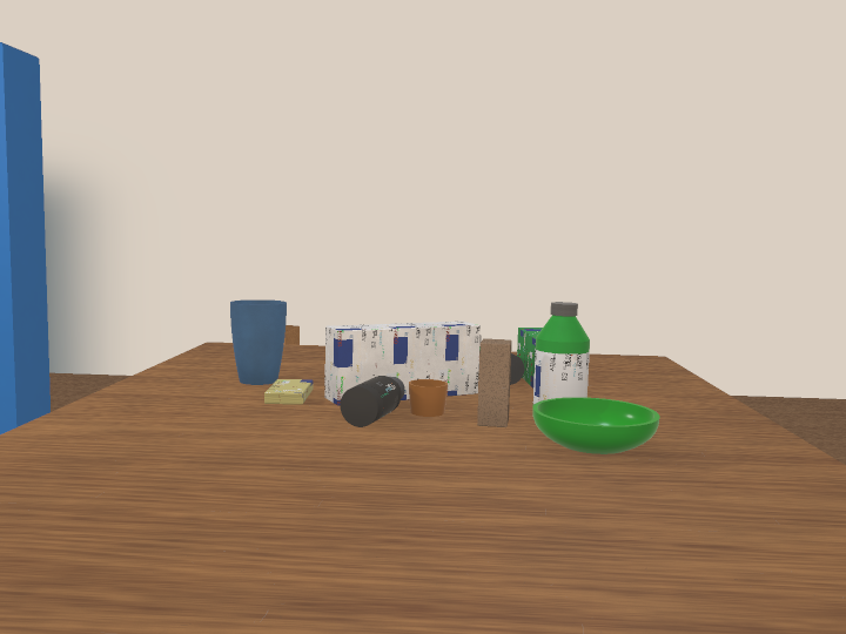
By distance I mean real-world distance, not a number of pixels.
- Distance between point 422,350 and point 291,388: 7 inches
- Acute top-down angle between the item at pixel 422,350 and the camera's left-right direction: 27 degrees
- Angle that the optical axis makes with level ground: 7 degrees
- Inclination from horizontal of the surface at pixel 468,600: 0 degrees
